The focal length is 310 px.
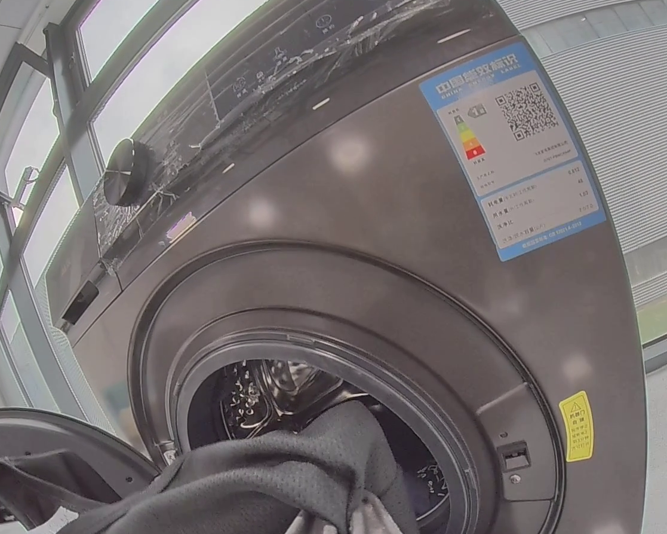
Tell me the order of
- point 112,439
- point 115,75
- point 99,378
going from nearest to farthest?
point 112,439
point 99,378
point 115,75

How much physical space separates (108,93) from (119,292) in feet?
5.387

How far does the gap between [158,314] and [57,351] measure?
2383 mm

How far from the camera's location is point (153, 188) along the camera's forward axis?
0.759ft

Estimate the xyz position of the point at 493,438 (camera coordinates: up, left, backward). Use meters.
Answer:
(-0.113, -0.112, -0.177)

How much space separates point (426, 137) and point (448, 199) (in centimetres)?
3.7

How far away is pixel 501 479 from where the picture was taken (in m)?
0.176

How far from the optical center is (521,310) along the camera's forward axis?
0.519 ft

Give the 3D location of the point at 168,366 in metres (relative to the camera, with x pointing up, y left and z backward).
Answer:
(-0.098, 0.172, -0.287)

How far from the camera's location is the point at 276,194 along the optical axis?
20.2 centimetres

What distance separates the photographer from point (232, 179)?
211 mm

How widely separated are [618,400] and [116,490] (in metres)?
0.486

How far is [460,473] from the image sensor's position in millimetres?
183

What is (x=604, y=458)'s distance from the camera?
139mm

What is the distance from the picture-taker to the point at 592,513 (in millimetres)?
141

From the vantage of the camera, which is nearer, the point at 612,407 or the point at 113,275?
the point at 612,407

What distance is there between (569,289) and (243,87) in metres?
0.234

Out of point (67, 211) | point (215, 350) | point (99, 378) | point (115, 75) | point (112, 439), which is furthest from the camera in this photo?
point (67, 211)

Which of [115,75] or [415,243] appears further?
[115,75]

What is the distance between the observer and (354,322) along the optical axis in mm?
206

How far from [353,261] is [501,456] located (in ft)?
0.565

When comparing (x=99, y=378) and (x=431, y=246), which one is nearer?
(x=431, y=246)

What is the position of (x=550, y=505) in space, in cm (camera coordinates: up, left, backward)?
(-17.3, -16.8, -16.0)
